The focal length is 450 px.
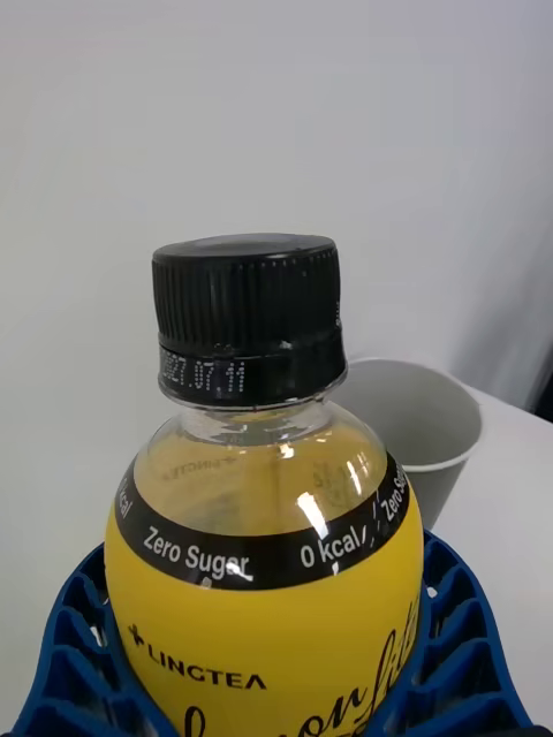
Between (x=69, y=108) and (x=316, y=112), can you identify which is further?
(x=316, y=112)

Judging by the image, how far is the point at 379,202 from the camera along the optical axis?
536mm

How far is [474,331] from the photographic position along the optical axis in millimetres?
876

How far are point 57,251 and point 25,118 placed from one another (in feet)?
0.257

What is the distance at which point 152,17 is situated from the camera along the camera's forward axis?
294 mm

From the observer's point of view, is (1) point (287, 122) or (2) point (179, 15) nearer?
(2) point (179, 15)

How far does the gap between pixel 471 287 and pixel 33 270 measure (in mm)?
719

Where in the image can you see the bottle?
(265, 553)

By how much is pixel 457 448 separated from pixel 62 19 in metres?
0.542

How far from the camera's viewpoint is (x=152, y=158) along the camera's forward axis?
32.6 centimetres

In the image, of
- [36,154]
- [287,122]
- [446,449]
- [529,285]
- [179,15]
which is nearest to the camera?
[36,154]

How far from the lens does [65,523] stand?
0.374m

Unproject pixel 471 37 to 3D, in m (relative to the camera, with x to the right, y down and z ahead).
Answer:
(0.233, -0.395, 0.531)

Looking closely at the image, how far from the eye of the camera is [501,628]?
0.555 metres

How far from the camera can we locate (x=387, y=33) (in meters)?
0.448

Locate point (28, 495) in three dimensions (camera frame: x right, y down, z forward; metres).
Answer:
(-0.188, 0.095, 0.342)

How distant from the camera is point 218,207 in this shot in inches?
15.03

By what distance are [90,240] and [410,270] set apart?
46.2cm
